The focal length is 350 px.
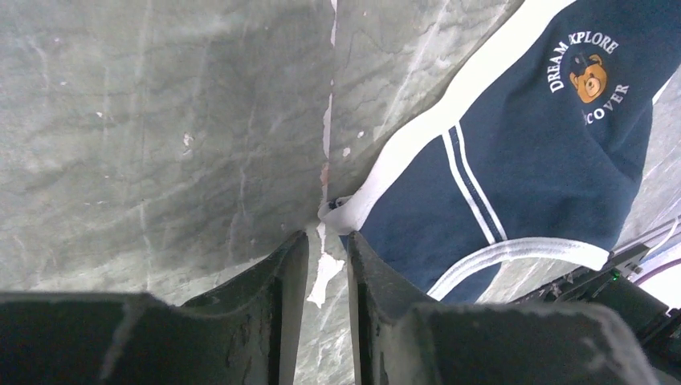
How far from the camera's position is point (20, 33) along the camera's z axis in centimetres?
7.7

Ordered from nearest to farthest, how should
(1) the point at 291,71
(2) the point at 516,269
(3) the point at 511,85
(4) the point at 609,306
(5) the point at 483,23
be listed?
(1) the point at 291,71, (5) the point at 483,23, (3) the point at 511,85, (2) the point at 516,269, (4) the point at 609,306

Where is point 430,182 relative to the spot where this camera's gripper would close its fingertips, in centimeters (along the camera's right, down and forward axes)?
(5.0, -2.3, 2.0)

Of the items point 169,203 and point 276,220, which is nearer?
point 169,203

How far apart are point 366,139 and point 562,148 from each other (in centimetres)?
11.4

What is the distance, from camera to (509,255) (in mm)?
213

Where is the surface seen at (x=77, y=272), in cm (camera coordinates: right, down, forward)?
(-8.6, 2.5, 11.2)

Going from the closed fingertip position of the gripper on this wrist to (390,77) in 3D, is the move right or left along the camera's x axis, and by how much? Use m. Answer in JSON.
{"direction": "right", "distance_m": 0.025}

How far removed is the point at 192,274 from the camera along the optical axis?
0.443 ft

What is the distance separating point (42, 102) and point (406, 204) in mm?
139

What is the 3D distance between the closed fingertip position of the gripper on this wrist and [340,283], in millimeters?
46

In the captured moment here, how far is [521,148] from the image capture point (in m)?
0.178

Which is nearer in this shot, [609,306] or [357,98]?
[357,98]

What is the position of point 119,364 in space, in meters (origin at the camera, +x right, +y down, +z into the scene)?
(-0.019, 0.015, 0.030)

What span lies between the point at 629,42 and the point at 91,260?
24.6 cm

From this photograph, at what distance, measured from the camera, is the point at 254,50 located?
0.102 meters

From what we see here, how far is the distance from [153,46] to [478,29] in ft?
0.382

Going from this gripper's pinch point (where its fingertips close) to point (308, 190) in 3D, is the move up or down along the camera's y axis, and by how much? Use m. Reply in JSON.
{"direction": "up", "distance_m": 0.019}

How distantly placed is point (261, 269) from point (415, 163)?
0.294 feet

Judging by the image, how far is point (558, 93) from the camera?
0.543ft

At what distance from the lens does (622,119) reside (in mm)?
181

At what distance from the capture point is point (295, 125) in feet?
0.398

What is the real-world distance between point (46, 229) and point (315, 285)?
11.0cm

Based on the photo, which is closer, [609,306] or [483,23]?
[483,23]

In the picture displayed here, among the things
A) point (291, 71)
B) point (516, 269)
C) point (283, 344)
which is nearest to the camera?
point (283, 344)

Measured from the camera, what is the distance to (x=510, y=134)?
17.3 cm

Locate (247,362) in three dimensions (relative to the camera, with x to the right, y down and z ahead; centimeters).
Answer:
(-1.5, 2.7, 5.5)
